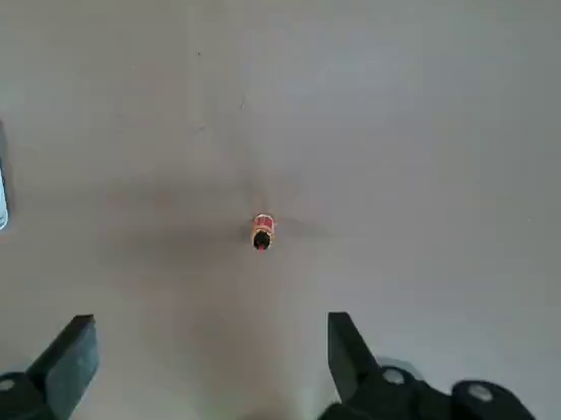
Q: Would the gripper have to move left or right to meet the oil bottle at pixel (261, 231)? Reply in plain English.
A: Relative to my fingers, the oil bottle at pixel (261, 231) is on my right.
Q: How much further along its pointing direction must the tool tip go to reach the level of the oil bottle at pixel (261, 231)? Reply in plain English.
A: In the pointing direction, the distance still to close between the jaws and the oil bottle at pixel (261, 231) is 404 mm.
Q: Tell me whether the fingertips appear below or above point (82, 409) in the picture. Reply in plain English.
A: The fingertips appear above point (82, 409) in the picture.
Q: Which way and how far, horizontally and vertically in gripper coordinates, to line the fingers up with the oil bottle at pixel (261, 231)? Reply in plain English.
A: To center the oil bottle at pixel (261, 231) on the tool axis, the gripper moves 42 mm to the right and 69 mm down.
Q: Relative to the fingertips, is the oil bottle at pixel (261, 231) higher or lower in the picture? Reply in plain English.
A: In the picture, the oil bottle at pixel (261, 231) appears higher than the fingertips.
